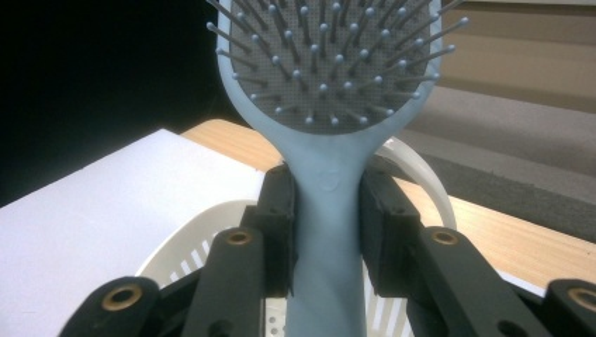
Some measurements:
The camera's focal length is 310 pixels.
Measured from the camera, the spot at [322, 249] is 3.6 inches away.
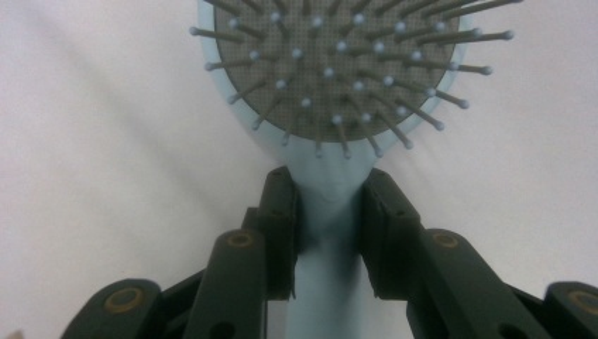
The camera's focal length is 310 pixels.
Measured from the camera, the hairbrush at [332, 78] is 3.1 inches away.
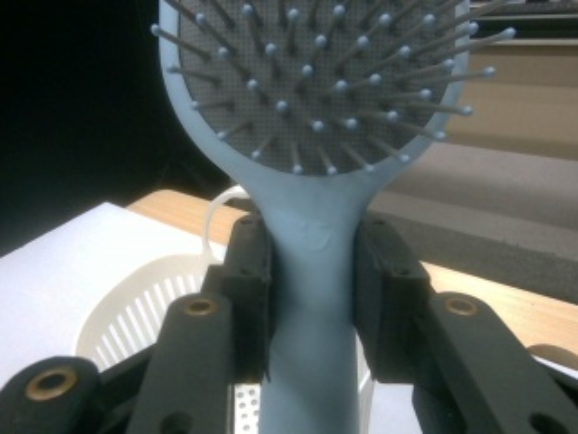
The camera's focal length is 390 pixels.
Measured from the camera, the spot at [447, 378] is 2.4 inches away.
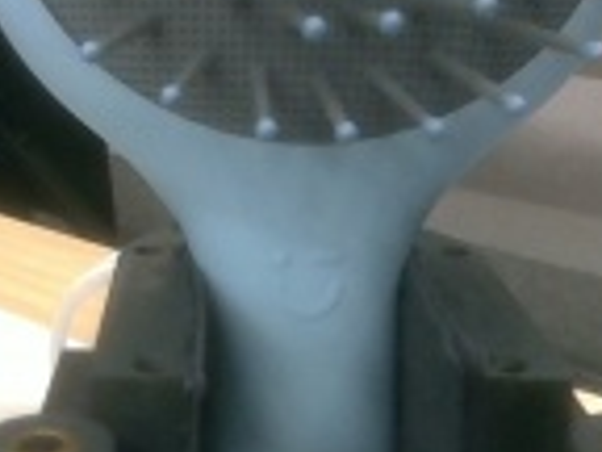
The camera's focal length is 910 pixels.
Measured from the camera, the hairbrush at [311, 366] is 3.6 inches away.
